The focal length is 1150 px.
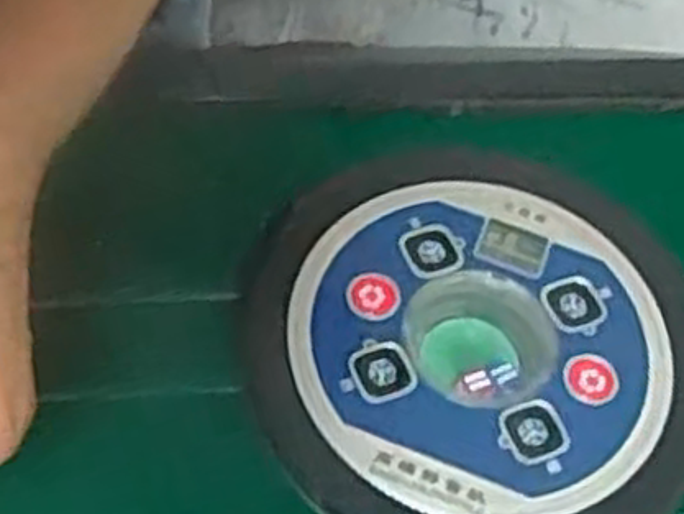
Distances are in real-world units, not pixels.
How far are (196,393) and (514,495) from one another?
147 millimetres

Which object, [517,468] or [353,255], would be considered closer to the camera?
[517,468]

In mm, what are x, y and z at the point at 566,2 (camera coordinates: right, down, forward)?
(197, -223, 1030)

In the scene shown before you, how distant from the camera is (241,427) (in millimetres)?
497

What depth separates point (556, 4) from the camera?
3.415ft

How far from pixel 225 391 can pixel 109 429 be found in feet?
0.17

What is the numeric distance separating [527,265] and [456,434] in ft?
0.28

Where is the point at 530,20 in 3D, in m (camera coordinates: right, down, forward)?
(0.173, -0.217, 1.075)

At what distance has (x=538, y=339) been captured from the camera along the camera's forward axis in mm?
476

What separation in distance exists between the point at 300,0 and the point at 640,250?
0.46 metres

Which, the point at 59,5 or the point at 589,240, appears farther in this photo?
the point at 589,240

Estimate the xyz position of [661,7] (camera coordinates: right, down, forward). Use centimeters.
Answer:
(26.1, -20.3, 96.2)

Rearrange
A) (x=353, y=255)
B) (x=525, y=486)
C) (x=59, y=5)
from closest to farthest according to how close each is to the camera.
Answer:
(x=59, y=5)
(x=525, y=486)
(x=353, y=255)

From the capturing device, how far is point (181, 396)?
0.50 m

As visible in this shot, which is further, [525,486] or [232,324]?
[232,324]

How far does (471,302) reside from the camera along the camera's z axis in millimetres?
490

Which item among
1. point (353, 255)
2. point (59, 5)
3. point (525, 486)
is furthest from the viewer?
point (353, 255)

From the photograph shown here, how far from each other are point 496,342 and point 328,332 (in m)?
0.07

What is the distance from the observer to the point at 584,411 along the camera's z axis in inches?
18.05

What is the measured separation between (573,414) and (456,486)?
0.06 meters

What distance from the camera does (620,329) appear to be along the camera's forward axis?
479 millimetres

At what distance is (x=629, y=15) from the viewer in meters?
0.99

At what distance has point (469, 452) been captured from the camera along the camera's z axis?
442 mm
